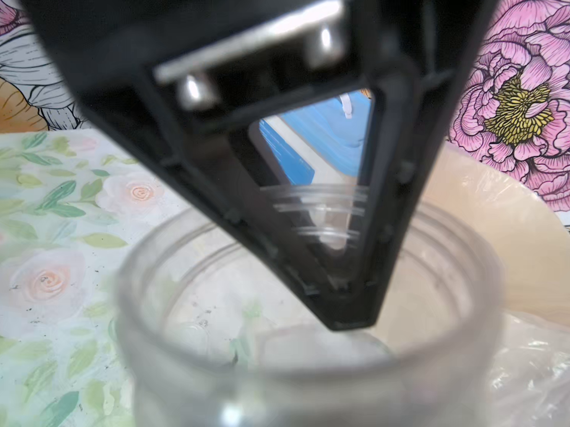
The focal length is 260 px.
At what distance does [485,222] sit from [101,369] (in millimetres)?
503

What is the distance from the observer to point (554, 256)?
252 millimetres

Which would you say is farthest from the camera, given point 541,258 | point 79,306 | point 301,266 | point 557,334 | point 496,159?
point 496,159

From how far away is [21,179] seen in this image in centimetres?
42.0

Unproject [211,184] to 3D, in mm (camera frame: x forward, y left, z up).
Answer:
(54, 15, 5)

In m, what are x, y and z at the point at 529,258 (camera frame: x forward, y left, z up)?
(0.274, -0.288, -0.049)

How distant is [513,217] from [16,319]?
0.602m

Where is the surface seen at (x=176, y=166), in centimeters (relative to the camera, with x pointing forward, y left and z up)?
(5.3, 2.1, 0.8)

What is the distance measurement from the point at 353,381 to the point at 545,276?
0.252m

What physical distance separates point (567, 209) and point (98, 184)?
2.496 ft

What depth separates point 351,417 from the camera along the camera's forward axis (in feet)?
0.215

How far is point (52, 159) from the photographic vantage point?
1.491 feet

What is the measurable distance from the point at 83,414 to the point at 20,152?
0.389 m

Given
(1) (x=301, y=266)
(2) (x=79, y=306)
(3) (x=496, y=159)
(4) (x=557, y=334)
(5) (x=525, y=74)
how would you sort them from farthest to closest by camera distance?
(3) (x=496, y=159) > (5) (x=525, y=74) > (2) (x=79, y=306) > (4) (x=557, y=334) > (1) (x=301, y=266)

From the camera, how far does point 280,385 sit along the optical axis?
0.130 metres

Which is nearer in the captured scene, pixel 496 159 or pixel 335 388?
pixel 335 388

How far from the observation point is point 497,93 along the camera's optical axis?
1.377 feet

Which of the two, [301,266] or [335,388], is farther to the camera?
[335,388]

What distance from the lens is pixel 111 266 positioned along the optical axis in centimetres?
37.2

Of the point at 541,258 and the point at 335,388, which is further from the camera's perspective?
the point at 541,258

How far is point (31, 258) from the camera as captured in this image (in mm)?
355

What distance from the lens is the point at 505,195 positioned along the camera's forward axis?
30.9cm

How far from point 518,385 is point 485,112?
43.9 cm
